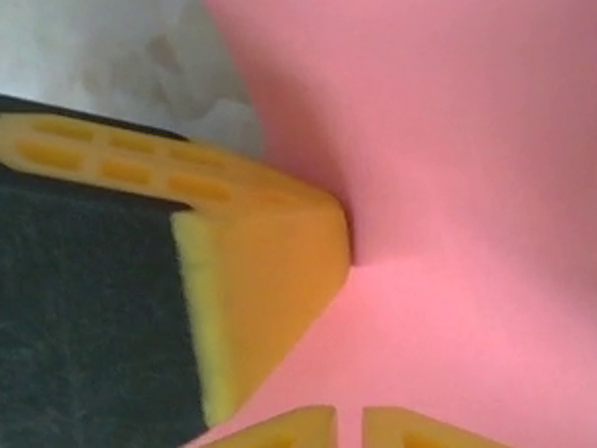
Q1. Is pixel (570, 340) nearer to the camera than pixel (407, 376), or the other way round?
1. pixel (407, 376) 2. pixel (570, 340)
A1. 2

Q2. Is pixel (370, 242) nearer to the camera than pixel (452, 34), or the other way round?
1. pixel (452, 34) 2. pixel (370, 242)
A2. 1

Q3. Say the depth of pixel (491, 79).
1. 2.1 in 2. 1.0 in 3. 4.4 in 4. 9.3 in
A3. 3

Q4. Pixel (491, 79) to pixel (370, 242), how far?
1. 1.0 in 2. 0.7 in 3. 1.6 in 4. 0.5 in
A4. 3

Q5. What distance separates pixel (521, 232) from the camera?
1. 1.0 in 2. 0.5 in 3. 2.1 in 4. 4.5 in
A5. 4

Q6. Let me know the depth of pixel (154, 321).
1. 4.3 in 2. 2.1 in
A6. 1

